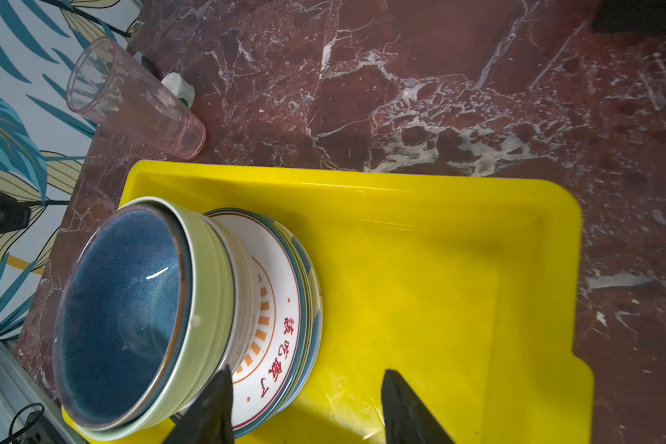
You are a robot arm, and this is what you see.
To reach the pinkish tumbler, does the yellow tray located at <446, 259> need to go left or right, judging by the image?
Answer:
Left
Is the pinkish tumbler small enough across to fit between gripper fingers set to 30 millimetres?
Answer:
No
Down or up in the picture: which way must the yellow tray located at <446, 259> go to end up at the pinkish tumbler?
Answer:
Up
